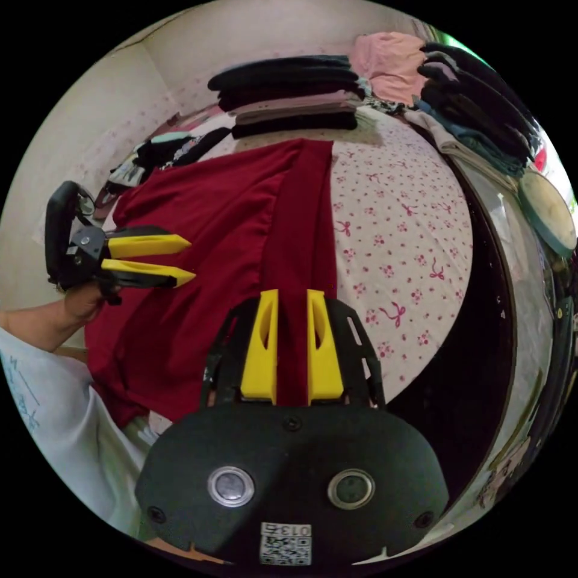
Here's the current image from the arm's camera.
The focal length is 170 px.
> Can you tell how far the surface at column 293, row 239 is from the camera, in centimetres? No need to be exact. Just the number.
20
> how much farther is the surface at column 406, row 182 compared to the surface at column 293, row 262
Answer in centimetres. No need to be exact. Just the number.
3
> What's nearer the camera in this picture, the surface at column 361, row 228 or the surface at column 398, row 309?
surface at column 398, row 309
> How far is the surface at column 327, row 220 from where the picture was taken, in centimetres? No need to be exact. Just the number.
21
